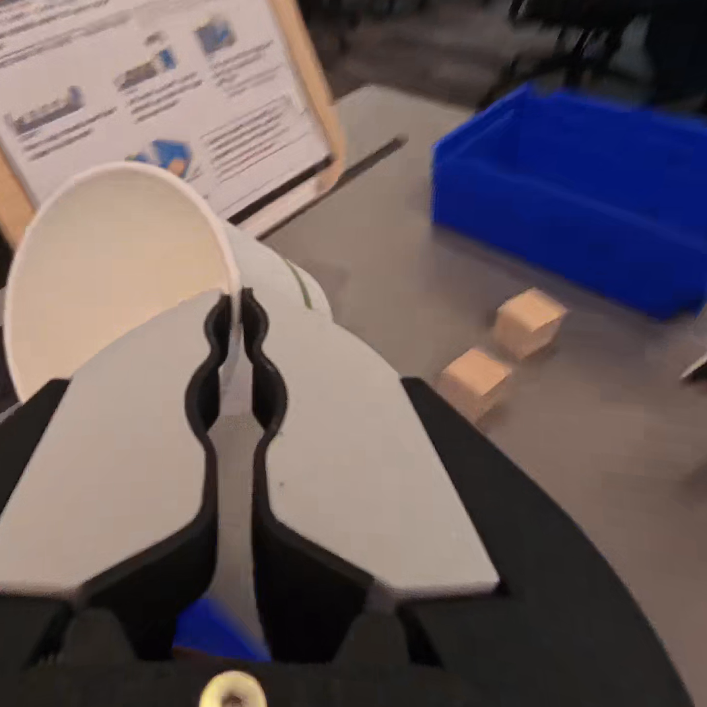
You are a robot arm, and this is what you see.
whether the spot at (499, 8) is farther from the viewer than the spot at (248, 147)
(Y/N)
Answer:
Y
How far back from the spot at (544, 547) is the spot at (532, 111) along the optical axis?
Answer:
About 67.1 centimetres
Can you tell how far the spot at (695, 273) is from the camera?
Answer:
About 54.7 centimetres
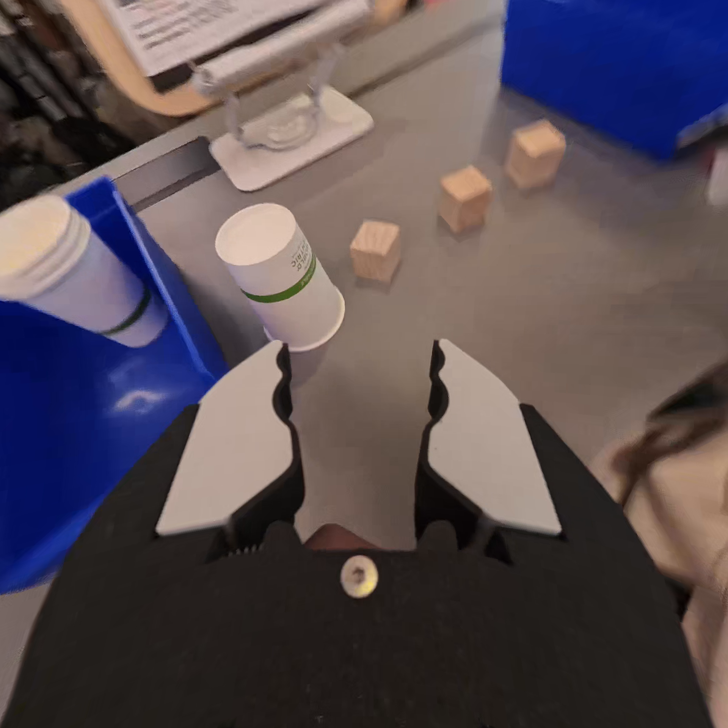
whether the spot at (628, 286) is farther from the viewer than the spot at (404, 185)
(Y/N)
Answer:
N
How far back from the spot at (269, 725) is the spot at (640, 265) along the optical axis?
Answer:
About 24.8 centimetres
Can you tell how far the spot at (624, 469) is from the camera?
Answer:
About 29.2 centimetres
